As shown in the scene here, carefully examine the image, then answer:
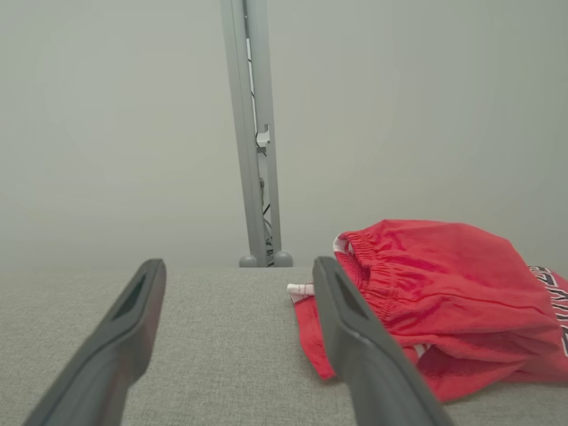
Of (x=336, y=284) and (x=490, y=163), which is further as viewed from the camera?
(x=490, y=163)

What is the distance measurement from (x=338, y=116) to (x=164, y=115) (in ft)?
1.04

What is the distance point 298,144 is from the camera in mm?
687

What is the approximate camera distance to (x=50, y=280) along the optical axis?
18.66 inches

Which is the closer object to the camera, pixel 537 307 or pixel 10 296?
pixel 537 307

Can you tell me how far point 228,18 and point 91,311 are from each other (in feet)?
1.66

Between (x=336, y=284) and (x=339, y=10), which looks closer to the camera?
(x=336, y=284)

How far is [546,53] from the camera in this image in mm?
608

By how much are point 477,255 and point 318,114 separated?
16.54 inches

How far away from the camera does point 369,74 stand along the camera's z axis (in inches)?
24.99

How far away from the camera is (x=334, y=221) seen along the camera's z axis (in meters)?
0.74

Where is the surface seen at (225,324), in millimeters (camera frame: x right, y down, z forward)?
(-56, 108, 351)

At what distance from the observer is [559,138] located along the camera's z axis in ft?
2.15

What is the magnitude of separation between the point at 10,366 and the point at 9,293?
0.605 ft

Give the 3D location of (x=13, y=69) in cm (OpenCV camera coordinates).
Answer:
(-50.9, -27.2, 62.0)

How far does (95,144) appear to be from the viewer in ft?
2.22

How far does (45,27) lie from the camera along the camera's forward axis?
59.6cm

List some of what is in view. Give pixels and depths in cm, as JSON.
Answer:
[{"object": "garment", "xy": [458, 296], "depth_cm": 26.3}]
